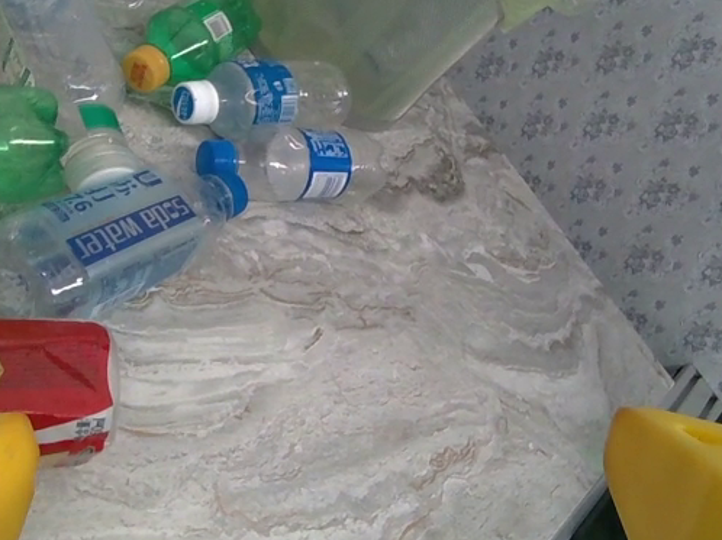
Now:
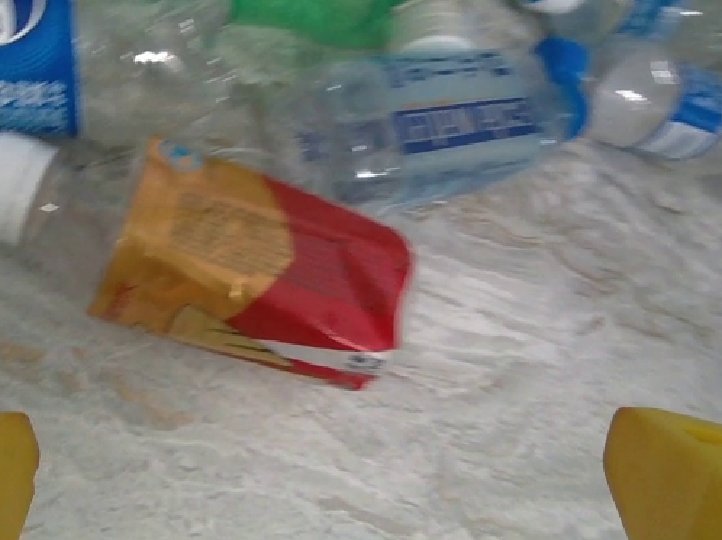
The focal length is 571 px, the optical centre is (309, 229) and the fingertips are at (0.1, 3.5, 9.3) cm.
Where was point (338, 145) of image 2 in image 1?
[33, 276]
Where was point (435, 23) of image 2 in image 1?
[97, 162]
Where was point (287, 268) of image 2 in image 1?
[0, 379]
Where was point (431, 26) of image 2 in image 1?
[94, 165]
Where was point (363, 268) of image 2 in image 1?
[63, 357]
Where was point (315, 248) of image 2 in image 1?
[22, 356]
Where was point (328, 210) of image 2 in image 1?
[28, 326]
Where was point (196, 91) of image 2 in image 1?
out of view
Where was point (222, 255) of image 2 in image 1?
out of view
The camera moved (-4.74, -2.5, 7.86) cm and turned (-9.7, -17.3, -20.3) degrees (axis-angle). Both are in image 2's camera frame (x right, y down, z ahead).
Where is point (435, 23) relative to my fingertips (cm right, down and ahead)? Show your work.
In image 1: (97, 162)
Lens distortion: small
Without the rotation = (97, 162) rotated by (9.7, 17.3, 20.3) degrees = (323, 29)
Disparity in x = 323 - 435 = -112 px
Pixels from centre = 323 - 309 = 14 px
Depth = (focal length * move right - pixels from centre * move ahead) / disparity = (571 * (-4.74) - 14 * 7.86) / (-112) = (-2706.54 - 110.04) / (-112) = -2816.58 / (-112) = 25.1 cm
Right of the camera = (x - centre x) * depth / focal length = (435 - 309) * 25.1 / 571 = 5.5 cm
Down from the camera = (y - centre y) * depth / focal length = (23 - 229) * 25.1 / 571 = -9.1 cm
From the fingertips = (right, down, depth) - fingertips = (5.5, -9.1, 25.1) - (0.1, 3.5, 9.3) = (5.4, -12.6, 15.8) cm
Between the fingers? no
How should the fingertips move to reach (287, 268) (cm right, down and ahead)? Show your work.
In image 1: (0, 379)
Lens distortion: small
Without the rotation = (0, 379) rotated by (9.7, 17.3, 20.3) degrees = (185, 197)
Disparity in x = 185 - 287 = -102 px
Pixels from centre = 185 - 309 = -124 px
Depth = (focal length * move right - pixels from centre * move ahead) / disparity = (571 * (-4.74) - (-124) * 7.86) / (-102) = (-2706.54 - (-974.64)) / (-102) = -1731.9 / (-102) = 17.0 cm
Right of the camera = (x - centre x) * depth / focal length = (287 - 309) * 17.0 / 571 = -0.7 cm
Down from the camera = (y - centre y) * depth / focal length = (268 - 229) * 17.0 / 571 = 1.2 cm
From the fingertips = (right, down, depth) - fingertips = (-0.7, 1.2, 17.0) - (0.1, 3.5, 9.3) = (-0.8, -2.3, 7.7) cm
Between the fingers? no
